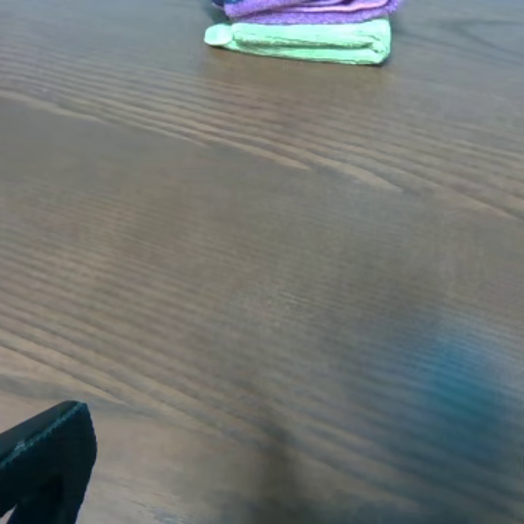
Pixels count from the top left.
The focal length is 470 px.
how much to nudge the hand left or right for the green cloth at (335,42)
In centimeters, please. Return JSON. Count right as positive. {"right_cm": 2.3}
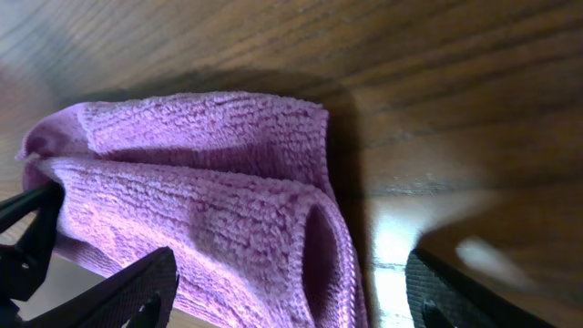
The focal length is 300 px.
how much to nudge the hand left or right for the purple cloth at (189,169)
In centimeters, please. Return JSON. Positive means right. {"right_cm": -4.0}
